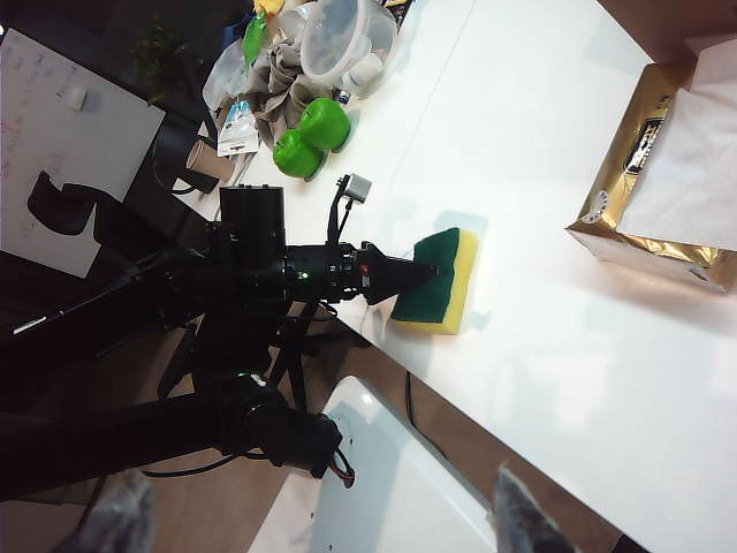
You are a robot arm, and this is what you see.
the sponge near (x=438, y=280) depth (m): 0.523
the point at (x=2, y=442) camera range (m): 0.431
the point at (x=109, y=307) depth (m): 0.450
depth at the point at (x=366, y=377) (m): 1.953
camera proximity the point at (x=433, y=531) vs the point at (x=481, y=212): point at (x=433, y=531)
